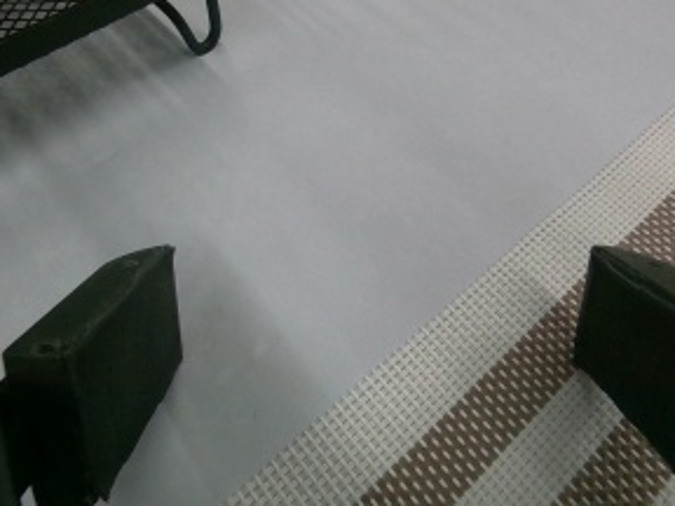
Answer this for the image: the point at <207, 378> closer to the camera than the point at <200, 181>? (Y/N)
Y

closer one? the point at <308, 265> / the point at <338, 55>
the point at <308, 265>

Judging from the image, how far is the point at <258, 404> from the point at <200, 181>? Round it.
0.05 m

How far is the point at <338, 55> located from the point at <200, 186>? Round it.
0.06 m

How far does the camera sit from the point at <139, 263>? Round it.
0.08 m

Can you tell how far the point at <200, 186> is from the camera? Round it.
0.12 m

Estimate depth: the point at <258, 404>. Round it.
0.10 m

